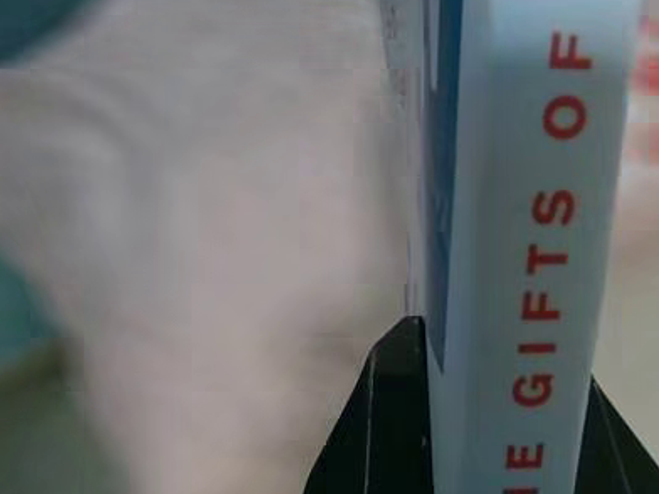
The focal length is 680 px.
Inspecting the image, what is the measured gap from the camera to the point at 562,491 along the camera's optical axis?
0.060 m

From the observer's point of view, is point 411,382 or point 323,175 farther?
point 323,175

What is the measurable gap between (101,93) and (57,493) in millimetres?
606

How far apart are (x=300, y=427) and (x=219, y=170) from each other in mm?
133

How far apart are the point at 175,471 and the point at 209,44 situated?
24.6 centimetres

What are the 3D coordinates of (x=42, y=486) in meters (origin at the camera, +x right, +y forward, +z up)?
(-0.336, 0.853, -0.283)

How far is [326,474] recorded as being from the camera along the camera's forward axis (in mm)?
71

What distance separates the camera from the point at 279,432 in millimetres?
322

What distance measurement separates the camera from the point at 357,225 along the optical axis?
342mm

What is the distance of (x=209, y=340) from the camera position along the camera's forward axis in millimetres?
322

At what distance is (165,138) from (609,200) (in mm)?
339

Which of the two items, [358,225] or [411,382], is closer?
[411,382]

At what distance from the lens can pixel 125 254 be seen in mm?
339

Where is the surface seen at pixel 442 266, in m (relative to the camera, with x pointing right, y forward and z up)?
(0.011, 0.063, -0.002)

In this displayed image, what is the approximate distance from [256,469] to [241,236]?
0.358 ft

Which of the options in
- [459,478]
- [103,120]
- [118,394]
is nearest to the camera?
[459,478]

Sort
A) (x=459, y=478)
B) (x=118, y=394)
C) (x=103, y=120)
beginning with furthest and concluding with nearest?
(x=103, y=120) → (x=118, y=394) → (x=459, y=478)

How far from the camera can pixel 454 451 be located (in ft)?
0.198

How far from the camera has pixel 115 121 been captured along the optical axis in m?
0.390

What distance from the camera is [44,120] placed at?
419 mm

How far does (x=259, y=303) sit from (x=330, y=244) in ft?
0.145

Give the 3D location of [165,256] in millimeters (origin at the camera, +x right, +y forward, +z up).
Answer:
(-76, 334, -4)

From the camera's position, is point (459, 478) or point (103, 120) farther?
point (103, 120)
